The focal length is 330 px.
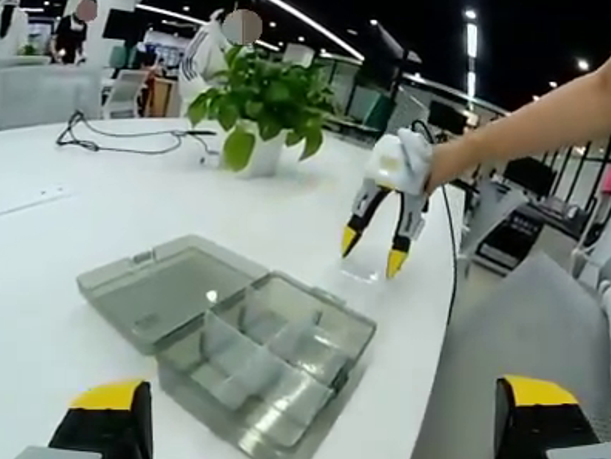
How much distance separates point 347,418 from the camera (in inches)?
9.16

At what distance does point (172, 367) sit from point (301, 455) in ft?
0.361

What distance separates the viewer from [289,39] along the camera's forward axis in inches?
195.07

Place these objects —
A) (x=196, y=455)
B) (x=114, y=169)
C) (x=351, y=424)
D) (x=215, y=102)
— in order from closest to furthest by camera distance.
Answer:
(x=196, y=455) < (x=351, y=424) < (x=114, y=169) < (x=215, y=102)

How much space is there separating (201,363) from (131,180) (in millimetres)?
442

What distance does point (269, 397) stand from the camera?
9.03 inches

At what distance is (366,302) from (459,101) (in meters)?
5.500

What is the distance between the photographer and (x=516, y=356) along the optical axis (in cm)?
24.3

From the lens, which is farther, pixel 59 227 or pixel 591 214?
pixel 591 214

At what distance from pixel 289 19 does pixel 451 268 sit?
5553 mm

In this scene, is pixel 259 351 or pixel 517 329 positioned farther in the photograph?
pixel 517 329

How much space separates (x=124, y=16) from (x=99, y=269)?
392.7cm

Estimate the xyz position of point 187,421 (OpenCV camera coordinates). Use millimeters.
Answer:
(-86, 135, 192)

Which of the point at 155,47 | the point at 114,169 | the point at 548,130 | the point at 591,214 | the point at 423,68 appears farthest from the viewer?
the point at 423,68

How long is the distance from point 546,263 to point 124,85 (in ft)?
10.179

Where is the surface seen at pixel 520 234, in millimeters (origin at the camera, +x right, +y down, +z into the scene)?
(1921, 26, 2455)

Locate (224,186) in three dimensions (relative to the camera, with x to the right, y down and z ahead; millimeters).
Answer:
(-167, -89, 653)

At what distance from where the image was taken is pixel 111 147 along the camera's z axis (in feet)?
2.313

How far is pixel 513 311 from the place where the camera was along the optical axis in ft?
0.971

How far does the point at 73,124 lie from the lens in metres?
0.825

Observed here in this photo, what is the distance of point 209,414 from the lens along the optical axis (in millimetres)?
191

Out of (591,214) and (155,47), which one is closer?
(591,214)

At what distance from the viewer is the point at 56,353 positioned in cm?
19.4
